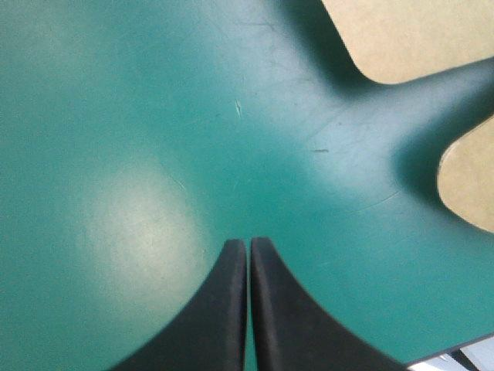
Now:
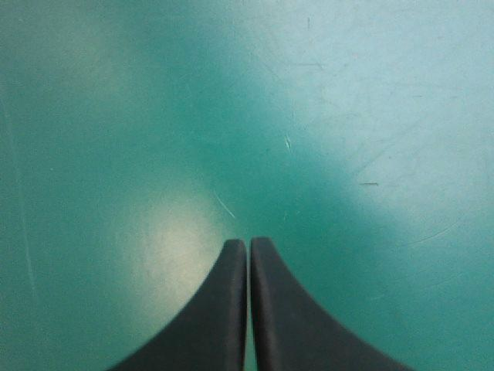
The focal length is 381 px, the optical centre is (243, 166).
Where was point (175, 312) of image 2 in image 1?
[122, 285]
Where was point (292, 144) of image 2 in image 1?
[243, 109]
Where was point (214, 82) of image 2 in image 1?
[159, 41]
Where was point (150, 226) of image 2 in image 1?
[93, 197]
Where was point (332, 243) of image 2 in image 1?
[282, 211]
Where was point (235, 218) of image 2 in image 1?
[183, 187]
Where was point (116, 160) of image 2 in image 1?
[52, 126]
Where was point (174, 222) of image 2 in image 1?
[119, 193]
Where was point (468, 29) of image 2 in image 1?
out of view
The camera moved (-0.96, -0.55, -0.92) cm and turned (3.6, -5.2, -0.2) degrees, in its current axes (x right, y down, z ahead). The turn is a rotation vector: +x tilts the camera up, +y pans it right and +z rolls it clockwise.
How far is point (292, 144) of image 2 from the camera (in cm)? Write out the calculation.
In image 1: (243, 109)
Lens distortion: small
With the camera's turn undone = (243, 109) rotated by (-3.6, 5.2, 0.2) degrees = (278, 133)
Shift in x = 278 − 292 = -14 px
Pixels from centre = 278 − 243 = 35 px
Depth = (focal length × move right − pixels from centre × move ahead) / shift = (381 × (-0.96) − 35 × (-0.92)) / (-14) = (-365.76 − (-32.2)) / (-14) = -333.56 / (-14) = 23.8 cm
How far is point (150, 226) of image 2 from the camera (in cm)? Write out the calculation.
In image 1: (93, 197)
Lens distortion: small
With the camera's turn undone = (93, 197) rotated by (-3.6, 5.2, 0.2) degrees = (131, 219)
Shift in x = 131 − 150 = -19 px
Pixels from centre = 131 − 243 = -112 px
Depth = (focal length × move right − pixels from centre × move ahead) / shift = (381 × (-0.96) − (-112) × (-0.92)) / (-19) = (-365.76 − 103.04) / (-19) = -468.8 / (-19) = 24.7 cm
